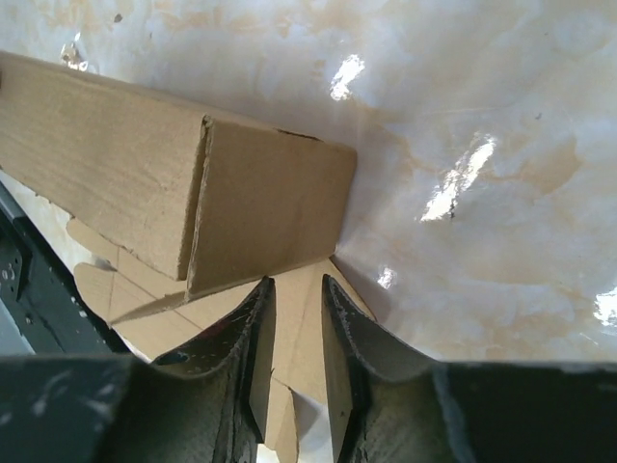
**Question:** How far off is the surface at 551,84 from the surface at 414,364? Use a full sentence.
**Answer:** The actual distance between the surface at 414,364 and the surface at 551,84 is close to 11.6 centimetres.

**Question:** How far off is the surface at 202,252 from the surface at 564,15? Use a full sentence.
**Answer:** The actual distance between the surface at 564,15 and the surface at 202,252 is close to 14.1 centimetres.

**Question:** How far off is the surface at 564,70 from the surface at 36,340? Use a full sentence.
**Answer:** The actual distance between the surface at 36,340 and the surface at 564,70 is close to 49.4 centimetres.

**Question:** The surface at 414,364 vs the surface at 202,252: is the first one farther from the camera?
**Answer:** No.

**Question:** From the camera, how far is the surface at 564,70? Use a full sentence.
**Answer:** Seen from the camera, the surface at 564,70 lies at a depth of 12.7 centimetres.

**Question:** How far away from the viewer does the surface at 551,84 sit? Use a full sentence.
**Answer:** The distance from the camera to the surface at 551,84 is 13.0 centimetres.

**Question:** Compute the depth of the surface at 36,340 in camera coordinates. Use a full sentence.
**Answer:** From where the picture was taken, the surface at 36,340 is about 39.8 centimetres away.

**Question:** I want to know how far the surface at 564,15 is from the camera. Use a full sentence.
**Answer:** The camera sees the surface at 564,15 at a depth of 12.5 centimetres.

